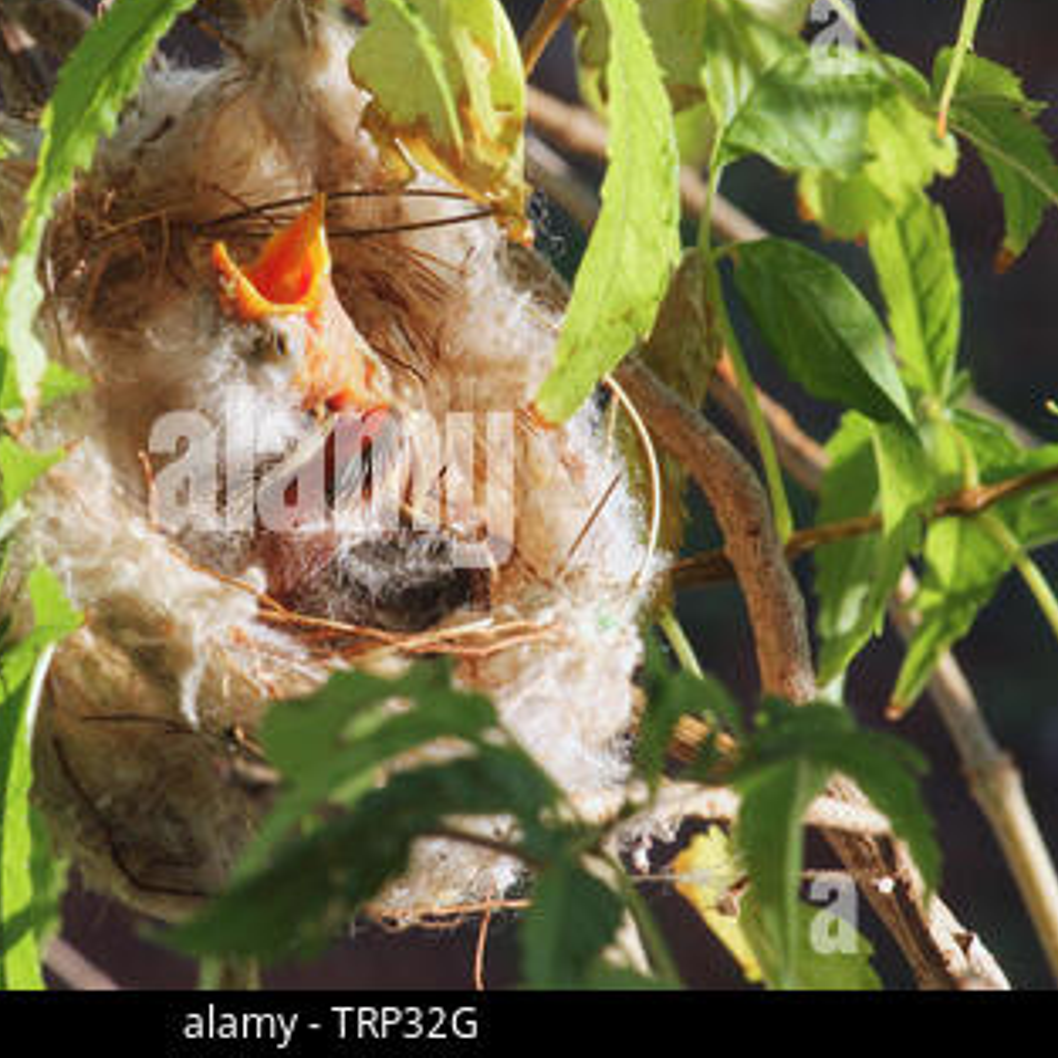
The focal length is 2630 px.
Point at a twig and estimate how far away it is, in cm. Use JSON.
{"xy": [792, 677], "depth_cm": 37.6}
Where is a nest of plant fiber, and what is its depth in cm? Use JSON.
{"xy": [329, 420], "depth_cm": 41.5}
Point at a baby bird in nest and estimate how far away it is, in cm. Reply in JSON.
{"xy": [353, 458], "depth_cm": 41.8}
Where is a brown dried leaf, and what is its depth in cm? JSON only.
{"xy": [684, 373], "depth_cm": 37.1}
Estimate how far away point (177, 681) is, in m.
0.347
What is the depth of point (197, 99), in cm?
38.1
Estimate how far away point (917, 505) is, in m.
0.329
